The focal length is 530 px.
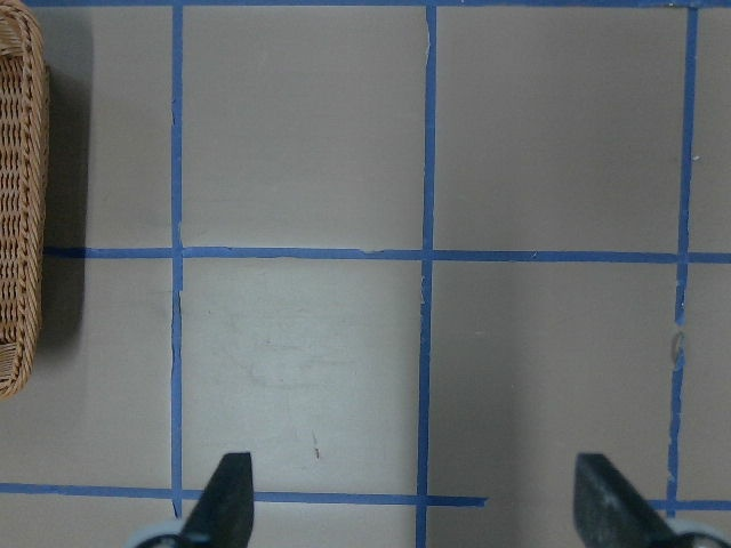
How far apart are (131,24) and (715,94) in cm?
55.3

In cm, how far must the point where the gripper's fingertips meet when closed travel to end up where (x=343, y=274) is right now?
35.3

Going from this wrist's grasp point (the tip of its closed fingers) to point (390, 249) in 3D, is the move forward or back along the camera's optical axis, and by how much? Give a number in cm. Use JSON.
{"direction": "forward", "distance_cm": 34.4}

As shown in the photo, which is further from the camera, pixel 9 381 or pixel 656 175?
pixel 656 175

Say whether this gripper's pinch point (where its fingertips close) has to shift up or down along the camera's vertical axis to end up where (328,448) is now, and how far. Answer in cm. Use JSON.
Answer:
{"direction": "down", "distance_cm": 10.9}

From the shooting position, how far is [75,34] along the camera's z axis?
50.3 cm

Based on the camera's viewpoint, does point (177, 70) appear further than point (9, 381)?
Yes

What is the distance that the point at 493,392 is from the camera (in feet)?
1.67

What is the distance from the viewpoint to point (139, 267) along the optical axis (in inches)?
20.09

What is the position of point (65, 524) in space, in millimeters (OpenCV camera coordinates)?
(-300, 246, 522)

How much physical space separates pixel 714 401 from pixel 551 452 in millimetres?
163

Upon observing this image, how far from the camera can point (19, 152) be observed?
0.47 m

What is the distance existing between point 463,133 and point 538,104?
7.5cm

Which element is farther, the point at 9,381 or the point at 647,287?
the point at 647,287

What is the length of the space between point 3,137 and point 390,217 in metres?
0.36

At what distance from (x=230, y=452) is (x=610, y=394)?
1.216ft

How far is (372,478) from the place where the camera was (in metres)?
0.51

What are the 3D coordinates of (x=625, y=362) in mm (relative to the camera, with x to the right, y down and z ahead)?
(245, 82, 504)

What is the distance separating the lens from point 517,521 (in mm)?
513

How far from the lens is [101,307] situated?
1.682 ft

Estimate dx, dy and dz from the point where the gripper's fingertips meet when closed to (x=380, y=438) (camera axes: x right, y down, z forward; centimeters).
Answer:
(0.0, 10.0, 35.2)

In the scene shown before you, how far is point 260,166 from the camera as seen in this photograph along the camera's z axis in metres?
0.50

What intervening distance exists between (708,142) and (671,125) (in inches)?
1.54

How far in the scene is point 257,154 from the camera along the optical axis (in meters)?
0.50

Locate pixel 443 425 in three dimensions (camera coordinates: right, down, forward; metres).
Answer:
(0.072, 0.144, 0.510)
